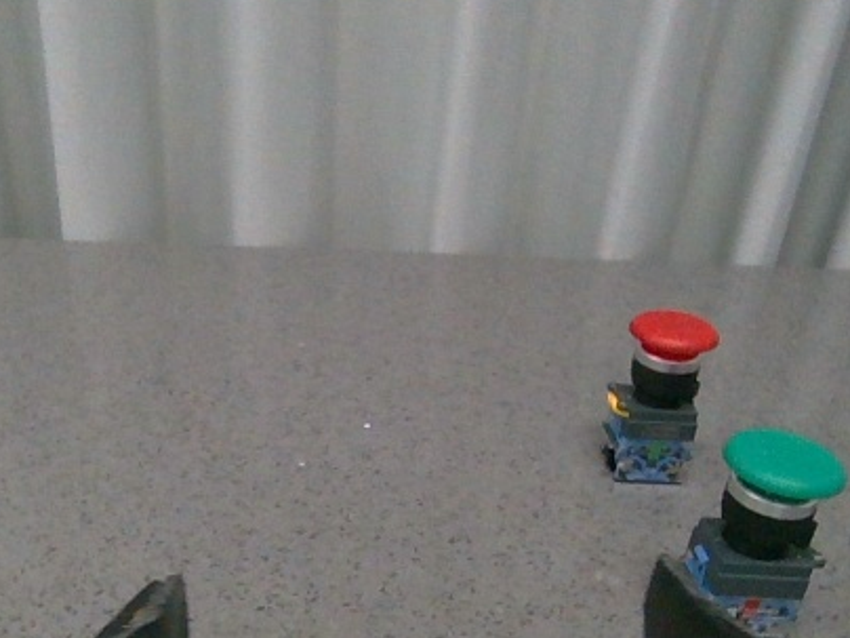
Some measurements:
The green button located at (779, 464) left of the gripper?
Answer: No
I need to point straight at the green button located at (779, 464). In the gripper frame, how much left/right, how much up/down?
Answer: Right: 14.0 centimetres / down: 8.0 centimetres
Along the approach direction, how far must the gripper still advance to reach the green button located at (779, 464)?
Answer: Approx. 15.1 centimetres
